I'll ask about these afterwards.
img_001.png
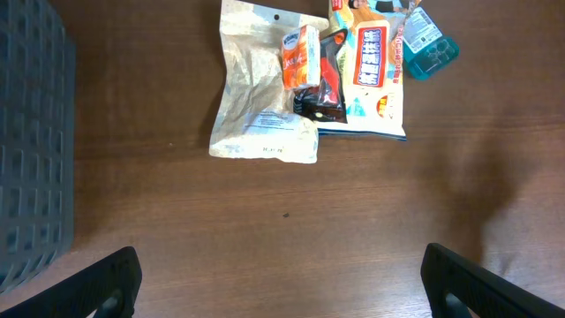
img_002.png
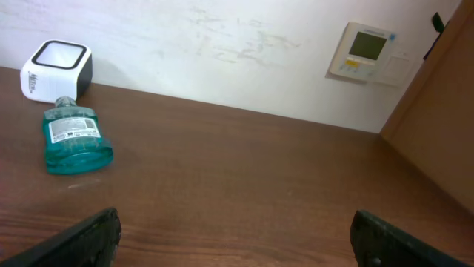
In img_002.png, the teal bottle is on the left.
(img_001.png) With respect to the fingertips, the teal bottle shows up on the right side of the frame.
